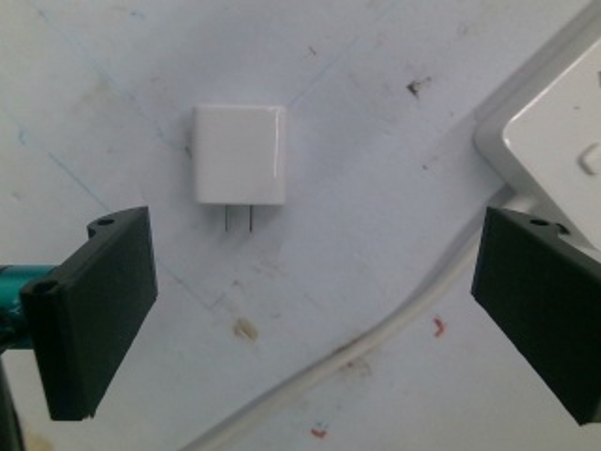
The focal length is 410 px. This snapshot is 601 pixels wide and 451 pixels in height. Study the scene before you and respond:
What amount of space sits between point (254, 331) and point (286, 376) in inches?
1.32

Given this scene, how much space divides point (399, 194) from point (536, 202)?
0.225 feet

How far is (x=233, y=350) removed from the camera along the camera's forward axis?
23.8 cm

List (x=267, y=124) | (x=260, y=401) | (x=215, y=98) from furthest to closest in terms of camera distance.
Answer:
(x=260, y=401) > (x=215, y=98) > (x=267, y=124)

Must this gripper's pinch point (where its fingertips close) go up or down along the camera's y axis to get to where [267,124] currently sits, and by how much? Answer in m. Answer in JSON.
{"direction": "up", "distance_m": 0.057}

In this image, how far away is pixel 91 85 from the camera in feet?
0.706

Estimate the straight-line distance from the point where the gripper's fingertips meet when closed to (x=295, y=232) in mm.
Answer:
117

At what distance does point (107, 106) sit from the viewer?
217 millimetres

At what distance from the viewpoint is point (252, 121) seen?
0.198 metres

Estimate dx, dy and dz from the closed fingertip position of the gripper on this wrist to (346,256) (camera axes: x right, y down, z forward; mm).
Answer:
(22, 10, 120)

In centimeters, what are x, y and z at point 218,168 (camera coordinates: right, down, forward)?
(-4.1, -2.8, 20.0)

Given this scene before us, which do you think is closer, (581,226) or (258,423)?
(581,226)

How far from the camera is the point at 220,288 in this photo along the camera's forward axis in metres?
0.233

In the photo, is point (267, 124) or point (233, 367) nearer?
point (267, 124)

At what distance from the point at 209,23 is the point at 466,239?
18.5 cm

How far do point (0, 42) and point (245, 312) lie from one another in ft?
0.654

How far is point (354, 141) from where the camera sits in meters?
0.226

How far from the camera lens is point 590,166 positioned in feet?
0.664

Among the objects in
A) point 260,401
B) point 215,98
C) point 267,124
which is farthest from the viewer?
point 260,401

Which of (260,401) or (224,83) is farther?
(260,401)

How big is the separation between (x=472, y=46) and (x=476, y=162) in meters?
0.062

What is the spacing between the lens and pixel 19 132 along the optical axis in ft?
0.709

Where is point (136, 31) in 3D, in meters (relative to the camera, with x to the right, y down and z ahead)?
(-0.088, -0.104, 0.213)

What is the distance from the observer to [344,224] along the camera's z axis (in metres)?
0.231

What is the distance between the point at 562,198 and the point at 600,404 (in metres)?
0.159

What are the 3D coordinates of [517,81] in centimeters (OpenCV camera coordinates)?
(11.6, -7.7, 22.4)

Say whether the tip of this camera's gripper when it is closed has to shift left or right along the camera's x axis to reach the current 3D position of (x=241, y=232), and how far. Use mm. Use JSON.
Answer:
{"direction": "left", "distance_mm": 37}
